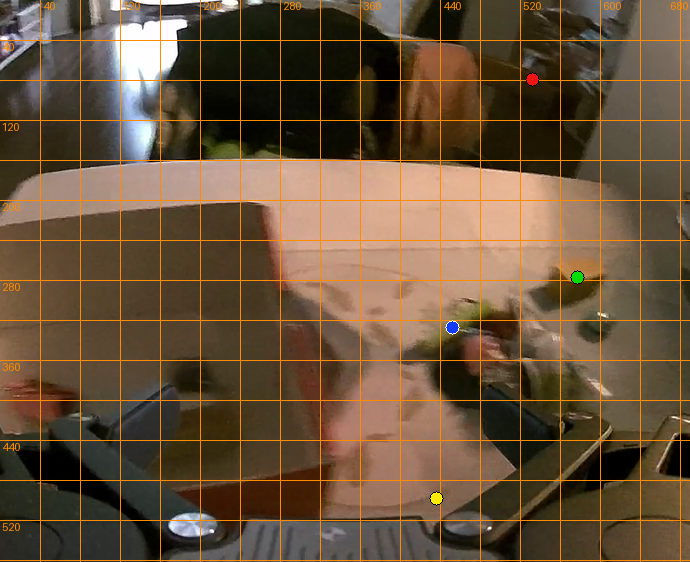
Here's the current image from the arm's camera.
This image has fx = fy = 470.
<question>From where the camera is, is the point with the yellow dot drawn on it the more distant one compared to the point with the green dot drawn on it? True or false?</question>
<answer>false</answer>
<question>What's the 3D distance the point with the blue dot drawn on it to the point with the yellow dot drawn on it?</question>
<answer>0.148 m</answer>
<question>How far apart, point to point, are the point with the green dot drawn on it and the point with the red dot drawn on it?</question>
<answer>0.866 m</answer>
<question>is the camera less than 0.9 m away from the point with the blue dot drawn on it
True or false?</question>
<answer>true</answer>
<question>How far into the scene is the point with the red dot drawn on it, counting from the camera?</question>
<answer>1.094 m</answer>
